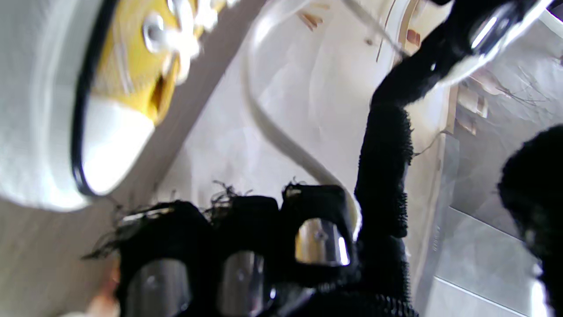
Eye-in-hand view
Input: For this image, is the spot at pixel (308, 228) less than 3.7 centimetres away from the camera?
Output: No.
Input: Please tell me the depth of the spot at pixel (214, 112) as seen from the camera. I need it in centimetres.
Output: Around 46.1 centimetres.
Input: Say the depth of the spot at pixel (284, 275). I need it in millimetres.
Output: Around 77 millimetres.
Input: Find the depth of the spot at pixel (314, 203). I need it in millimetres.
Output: Around 84 millimetres.
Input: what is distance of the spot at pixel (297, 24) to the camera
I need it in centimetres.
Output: Around 51.9 centimetres.
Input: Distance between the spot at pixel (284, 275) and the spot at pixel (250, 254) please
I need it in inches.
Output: Around 0.5 inches.
